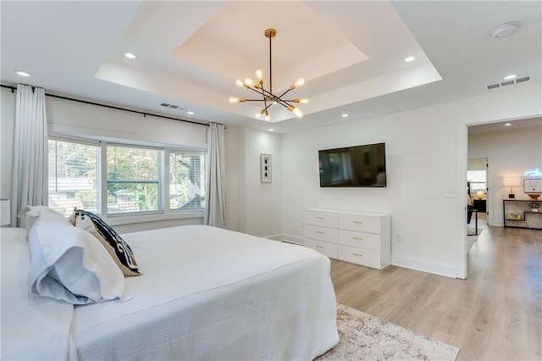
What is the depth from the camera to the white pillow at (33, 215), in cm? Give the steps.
Edge pixels: (20, 226), (58, 211)
Actual size across the line of sight: about 31.1 cm
Apparent size = sqrt((58 - 20)^2 + (226 - 211)^2) = 41 px
Focal length: about 260 px
Depth = focal length * actual size / apparent size = 260 * 31.1 / 41 = 197.2 cm
